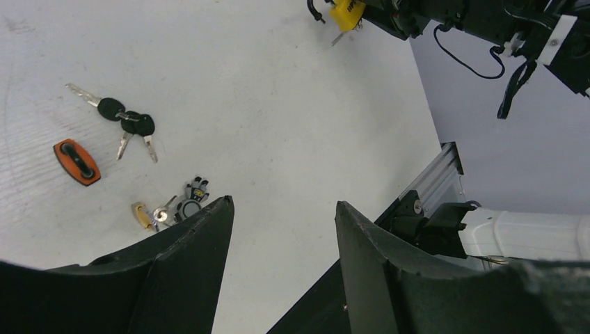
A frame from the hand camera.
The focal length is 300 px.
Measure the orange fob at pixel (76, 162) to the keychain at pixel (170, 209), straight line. 12.4 centimeters
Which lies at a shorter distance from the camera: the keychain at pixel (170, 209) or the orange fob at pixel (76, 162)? the orange fob
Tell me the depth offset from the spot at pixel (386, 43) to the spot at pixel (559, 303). -56.5 centimeters
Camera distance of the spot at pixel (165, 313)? 7.5 centimeters
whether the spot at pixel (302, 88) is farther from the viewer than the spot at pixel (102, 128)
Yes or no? yes
